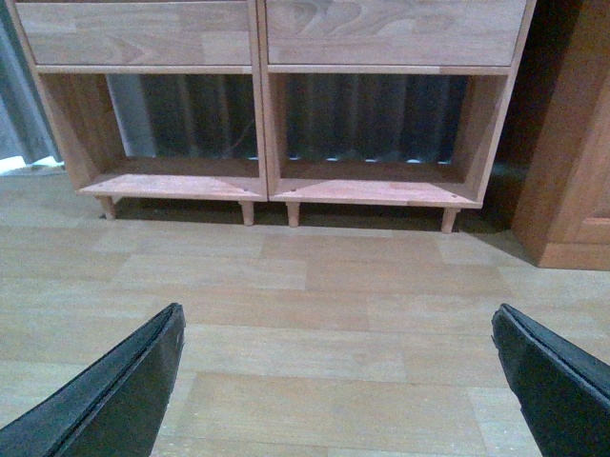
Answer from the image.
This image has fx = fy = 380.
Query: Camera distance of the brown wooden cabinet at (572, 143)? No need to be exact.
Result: 84 centimeters or so.
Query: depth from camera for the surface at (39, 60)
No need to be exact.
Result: About 94 centimeters.
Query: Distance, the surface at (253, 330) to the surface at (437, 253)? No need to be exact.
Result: About 55 centimeters apart.
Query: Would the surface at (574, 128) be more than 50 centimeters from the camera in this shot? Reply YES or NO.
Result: YES
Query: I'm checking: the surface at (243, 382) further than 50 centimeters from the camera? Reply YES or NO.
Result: YES
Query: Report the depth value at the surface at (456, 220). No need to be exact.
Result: The surface at (456, 220) sits about 119 centimeters away.
